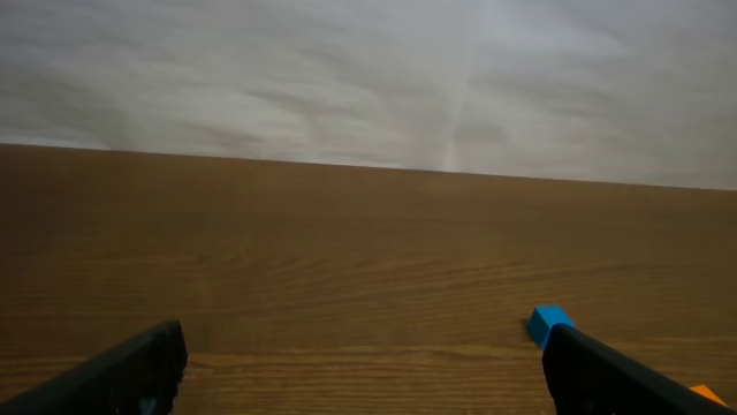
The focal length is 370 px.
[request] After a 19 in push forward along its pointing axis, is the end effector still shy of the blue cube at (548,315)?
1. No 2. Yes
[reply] 1
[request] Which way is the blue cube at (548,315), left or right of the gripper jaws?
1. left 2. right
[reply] 2
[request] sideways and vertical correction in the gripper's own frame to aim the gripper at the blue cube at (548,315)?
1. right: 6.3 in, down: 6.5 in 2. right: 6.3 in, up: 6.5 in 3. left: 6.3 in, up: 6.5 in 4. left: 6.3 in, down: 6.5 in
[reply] 1
